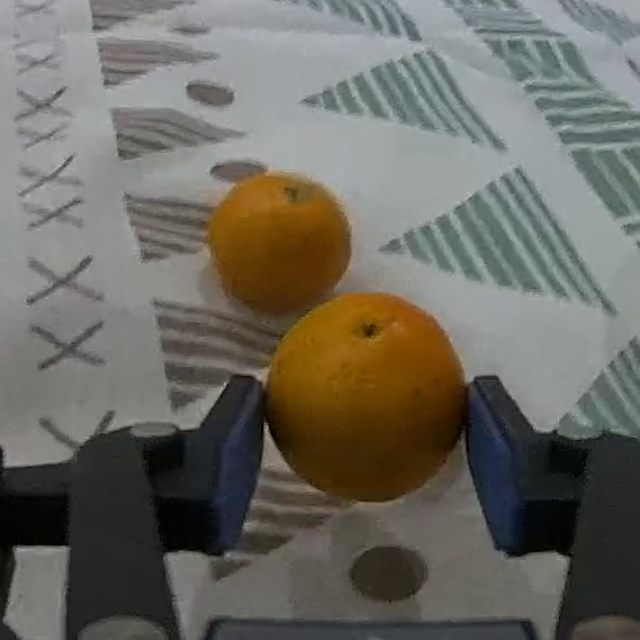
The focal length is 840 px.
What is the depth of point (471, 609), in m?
0.170
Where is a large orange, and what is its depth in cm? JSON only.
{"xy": [367, 381], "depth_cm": 13.2}
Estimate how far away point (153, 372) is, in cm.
20.1
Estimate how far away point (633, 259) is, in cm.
28.7
